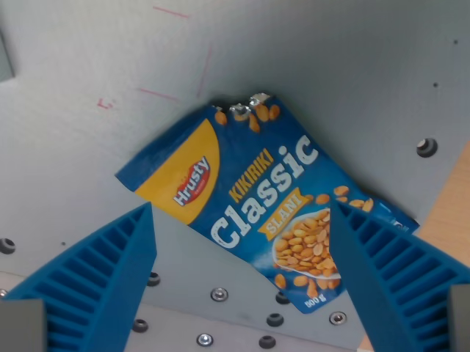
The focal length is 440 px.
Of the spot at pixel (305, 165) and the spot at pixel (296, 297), the spot at pixel (305, 165) is higher.
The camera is 367 mm above the table.
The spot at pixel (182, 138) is 35 mm above the table.
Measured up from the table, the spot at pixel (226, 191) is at 34 mm.
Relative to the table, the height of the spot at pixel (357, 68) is 0 mm.
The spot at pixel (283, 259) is 29 mm above the table.
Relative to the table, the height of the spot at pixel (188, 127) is 33 mm.
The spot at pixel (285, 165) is 39 mm above the table.
